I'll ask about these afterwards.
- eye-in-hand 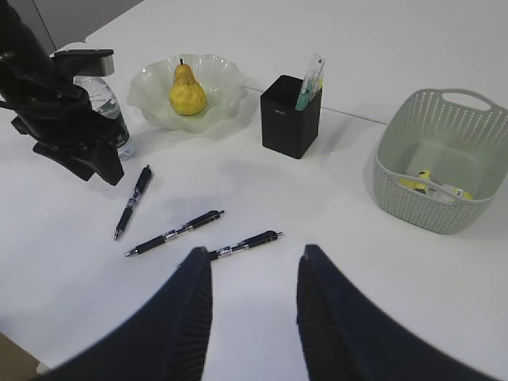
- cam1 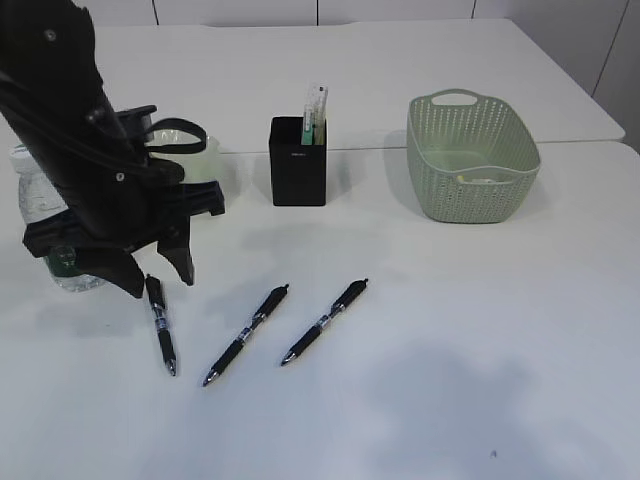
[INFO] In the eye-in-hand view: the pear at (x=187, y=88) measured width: 60 mm
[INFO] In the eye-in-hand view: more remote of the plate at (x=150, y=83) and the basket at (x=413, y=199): the plate
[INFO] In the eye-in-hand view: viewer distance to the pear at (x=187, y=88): 705 mm
